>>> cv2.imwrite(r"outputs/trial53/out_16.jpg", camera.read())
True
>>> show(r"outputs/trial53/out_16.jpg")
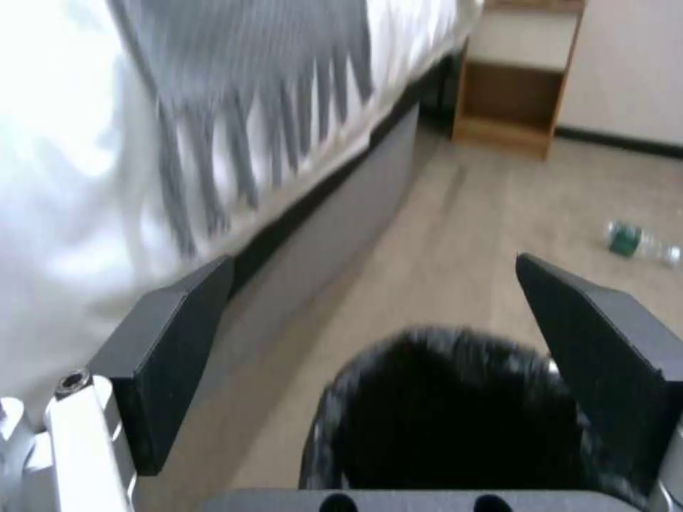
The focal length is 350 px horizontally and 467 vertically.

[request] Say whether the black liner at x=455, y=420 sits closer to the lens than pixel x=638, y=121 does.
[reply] Yes
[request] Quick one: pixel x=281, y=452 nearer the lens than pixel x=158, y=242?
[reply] No
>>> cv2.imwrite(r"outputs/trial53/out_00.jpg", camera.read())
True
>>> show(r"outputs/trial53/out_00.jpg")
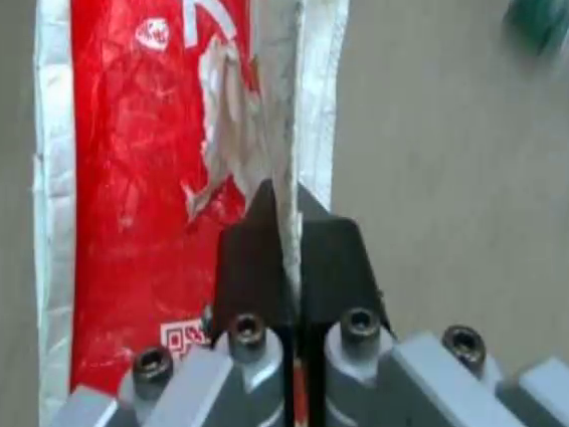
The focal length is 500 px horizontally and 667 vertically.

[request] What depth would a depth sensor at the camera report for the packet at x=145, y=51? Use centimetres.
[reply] 14.7
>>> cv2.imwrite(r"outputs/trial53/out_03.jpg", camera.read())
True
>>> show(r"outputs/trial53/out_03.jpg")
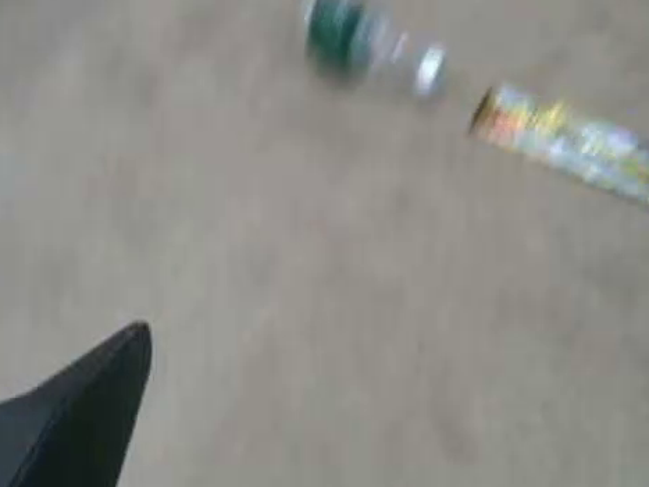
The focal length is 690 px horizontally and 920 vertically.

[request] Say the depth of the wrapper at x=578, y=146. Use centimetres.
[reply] 67.9
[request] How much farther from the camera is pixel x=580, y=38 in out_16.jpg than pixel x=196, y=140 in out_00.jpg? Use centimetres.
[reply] 133.9
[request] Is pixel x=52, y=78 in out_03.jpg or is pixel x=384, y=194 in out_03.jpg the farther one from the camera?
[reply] pixel x=52, y=78 in out_03.jpg
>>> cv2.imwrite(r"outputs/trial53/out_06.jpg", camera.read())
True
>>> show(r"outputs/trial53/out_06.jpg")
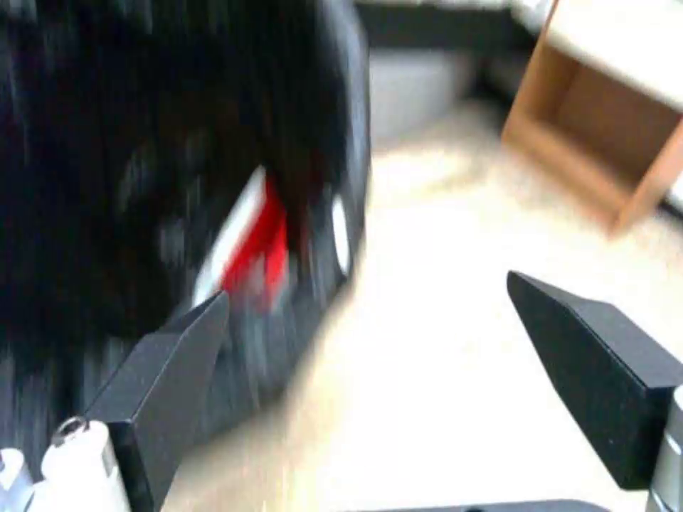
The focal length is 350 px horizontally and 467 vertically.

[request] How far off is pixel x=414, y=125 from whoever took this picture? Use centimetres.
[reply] 100.3
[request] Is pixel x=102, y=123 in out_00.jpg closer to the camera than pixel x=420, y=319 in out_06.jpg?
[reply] Yes
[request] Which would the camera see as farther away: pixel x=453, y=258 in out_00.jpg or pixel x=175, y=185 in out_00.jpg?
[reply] pixel x=453, y=258 in out_00.jpg
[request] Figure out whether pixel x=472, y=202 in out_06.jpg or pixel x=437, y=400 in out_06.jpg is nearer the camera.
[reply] pixel x=437, y=400 in out_06.jpg
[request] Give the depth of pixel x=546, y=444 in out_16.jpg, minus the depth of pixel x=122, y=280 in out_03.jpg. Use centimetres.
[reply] -29.1
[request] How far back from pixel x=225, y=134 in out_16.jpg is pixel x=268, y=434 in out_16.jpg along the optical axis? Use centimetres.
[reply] 25.9
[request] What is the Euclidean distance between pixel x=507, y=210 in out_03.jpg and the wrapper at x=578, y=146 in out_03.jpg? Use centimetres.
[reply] 11.2
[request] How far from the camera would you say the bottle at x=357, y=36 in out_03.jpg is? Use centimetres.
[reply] 72.5
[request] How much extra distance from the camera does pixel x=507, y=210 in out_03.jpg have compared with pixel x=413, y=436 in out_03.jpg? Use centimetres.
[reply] 13.4
